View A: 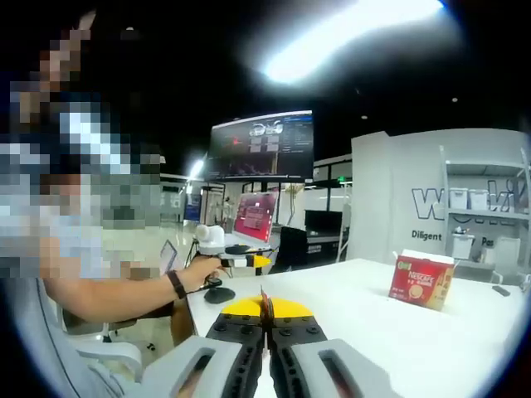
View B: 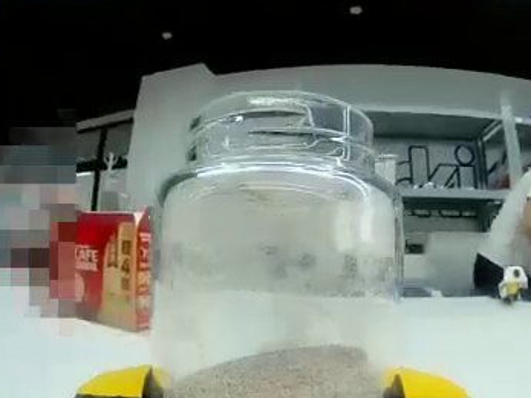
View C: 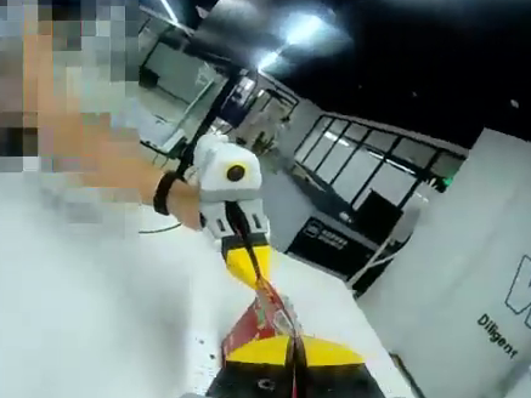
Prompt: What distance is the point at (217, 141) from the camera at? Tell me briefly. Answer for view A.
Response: Roughly 3.0 feet.

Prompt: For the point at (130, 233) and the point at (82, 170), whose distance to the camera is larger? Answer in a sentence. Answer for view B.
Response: I think the point at (82, 170).

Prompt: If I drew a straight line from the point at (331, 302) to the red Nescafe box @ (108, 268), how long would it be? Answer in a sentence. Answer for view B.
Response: I get 1.4 feet.

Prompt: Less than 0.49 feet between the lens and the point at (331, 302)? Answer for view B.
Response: yep

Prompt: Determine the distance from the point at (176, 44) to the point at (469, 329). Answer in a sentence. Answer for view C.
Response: I get 21.8 feet.

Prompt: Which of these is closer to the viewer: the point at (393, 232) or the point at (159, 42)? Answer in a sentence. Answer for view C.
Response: The point at (393, 232) is the nearer one.

